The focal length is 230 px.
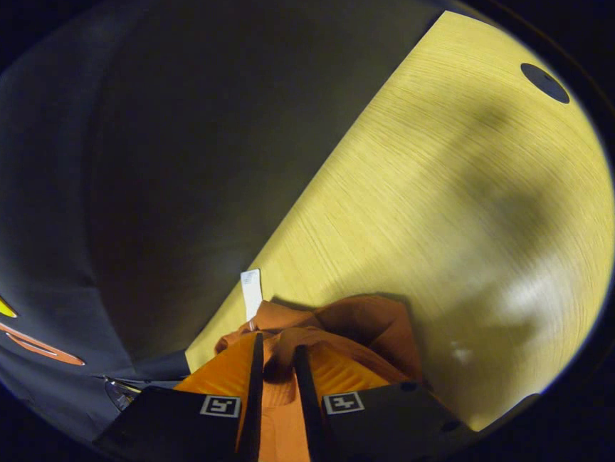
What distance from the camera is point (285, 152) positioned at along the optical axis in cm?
20.0

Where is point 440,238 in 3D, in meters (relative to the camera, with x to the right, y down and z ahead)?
(0.108, 0.006, 0.161)

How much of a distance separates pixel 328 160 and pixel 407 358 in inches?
9.56

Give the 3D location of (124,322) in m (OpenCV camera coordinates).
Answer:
(-0.277, 0.162, 0.241)

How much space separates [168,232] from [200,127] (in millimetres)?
115

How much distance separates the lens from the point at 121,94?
0.242 ft

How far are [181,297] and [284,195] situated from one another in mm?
228

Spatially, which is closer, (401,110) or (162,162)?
(162,162)

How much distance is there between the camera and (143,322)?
278mm

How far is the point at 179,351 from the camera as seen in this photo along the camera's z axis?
0.573 metres

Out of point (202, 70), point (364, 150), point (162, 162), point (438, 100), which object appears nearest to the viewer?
point (202, 70)

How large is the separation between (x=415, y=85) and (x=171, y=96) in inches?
9.05

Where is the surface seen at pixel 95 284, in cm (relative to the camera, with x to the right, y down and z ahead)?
(-22.0, 6.4, 15.6)

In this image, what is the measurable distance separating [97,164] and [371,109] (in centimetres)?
26.0

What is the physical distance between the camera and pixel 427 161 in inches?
6.87

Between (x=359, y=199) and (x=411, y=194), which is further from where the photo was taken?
(x=359, y=199)

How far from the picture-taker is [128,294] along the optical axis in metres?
0.206

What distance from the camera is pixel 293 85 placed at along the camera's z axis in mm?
142

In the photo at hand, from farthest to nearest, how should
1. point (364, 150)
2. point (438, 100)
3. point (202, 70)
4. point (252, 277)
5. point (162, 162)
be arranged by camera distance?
1. point (252, 277)
2. point (364, 150)
3. point (438, 100)
4. point (162, 162)
5. point (202, 70)

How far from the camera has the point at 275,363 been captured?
0.105 metres

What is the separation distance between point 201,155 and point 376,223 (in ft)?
0.536

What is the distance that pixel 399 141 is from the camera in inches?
7.69

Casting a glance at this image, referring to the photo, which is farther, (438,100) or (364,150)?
(364,150)
